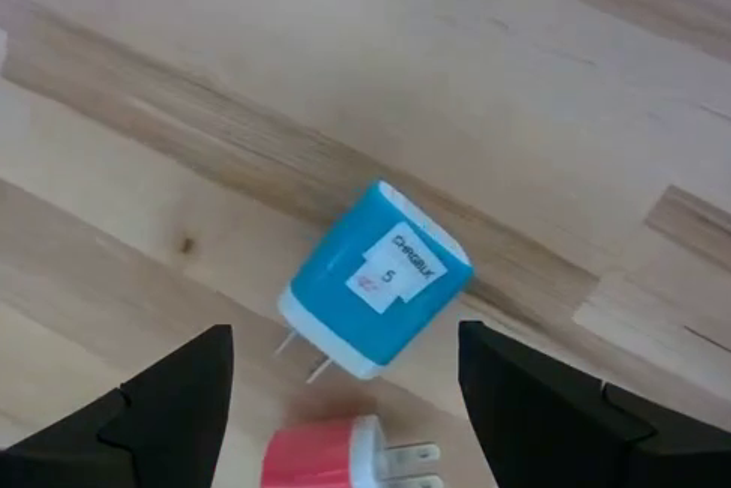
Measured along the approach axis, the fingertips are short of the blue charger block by 1.1cm.
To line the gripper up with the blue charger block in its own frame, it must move 1.5cm up.
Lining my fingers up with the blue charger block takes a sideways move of 0.8cm right.
